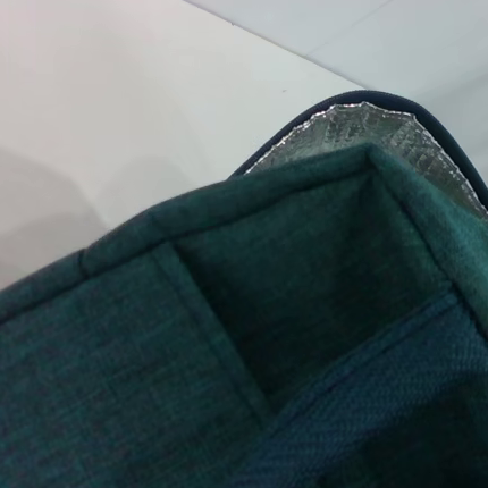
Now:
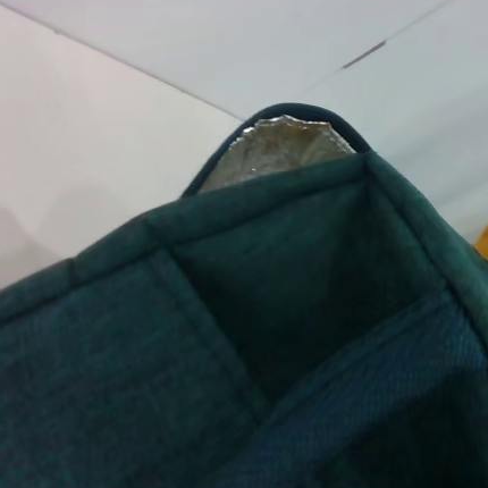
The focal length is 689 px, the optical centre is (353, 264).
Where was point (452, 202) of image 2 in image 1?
out of view
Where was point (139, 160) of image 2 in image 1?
[190, 118]
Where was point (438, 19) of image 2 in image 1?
out of view
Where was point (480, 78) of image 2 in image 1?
out of view
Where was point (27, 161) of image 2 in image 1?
[83, 128]
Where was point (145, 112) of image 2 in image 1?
[196, 68]
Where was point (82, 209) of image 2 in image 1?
[137, 173]
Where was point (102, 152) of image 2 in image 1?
[155, 113]
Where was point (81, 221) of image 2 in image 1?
[137, 186]
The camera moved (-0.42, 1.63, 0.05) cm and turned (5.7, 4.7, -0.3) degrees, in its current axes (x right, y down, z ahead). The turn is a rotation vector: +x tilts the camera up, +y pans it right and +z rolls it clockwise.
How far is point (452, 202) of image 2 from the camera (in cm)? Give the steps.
In image 1: out of view, so can't triangulate
Depth by eye ≈ 124.6 cm
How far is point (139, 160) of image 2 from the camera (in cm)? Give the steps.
In image 1: (190, 118)
Lens distortion: small
With the camera's turn undone = (190, 118) rotated by (-5.7, -4.7, 0.3) degrees = (133, 185)
Shift in y = 185 - 160 = 25 px
Pixels from centre = 185 - 264 = -79 px
Depth = (focal length × move down - pixels from centre × move ahead) / shift = (689 × 1.63 - (-79) × 0.05) / 25 = (1123.07 - (-3.95)) / 25 = 1127.02 / 25 = 45.1 cm
